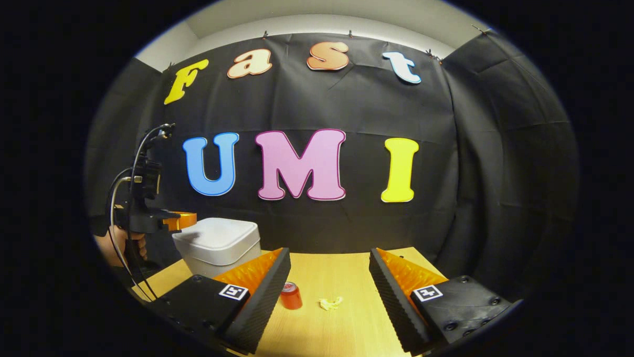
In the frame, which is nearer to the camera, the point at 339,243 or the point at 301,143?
the point at 301,143

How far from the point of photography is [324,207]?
2.044 feet

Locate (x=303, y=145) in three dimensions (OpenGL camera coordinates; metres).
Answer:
(-0.051, 0.136, -0.592)

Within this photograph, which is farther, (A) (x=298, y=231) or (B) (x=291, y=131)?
(A) (x=298, y=231)

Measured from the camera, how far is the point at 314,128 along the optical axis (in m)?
0.59

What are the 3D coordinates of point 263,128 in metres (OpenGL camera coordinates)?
(-0.206, 0.218, -0.595)

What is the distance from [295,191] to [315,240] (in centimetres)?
25.7

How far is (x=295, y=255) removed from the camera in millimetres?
677

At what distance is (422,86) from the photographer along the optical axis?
22.75 inches

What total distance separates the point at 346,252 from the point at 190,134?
95.8 cm

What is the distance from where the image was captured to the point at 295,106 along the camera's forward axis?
0.59 m

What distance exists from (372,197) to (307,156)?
0.30m

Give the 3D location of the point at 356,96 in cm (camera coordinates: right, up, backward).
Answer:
(15.2, 37.8, -58.8)

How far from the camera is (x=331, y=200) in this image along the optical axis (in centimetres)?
61.7

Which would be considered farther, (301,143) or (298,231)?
(298,231)

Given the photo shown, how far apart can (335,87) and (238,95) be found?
1.362 ft

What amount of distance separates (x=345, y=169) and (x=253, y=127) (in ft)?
1.32

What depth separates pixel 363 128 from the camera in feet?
1.94

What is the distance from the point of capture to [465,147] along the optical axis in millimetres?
551

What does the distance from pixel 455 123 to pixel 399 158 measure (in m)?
0.45

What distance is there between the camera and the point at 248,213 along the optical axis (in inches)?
25.04
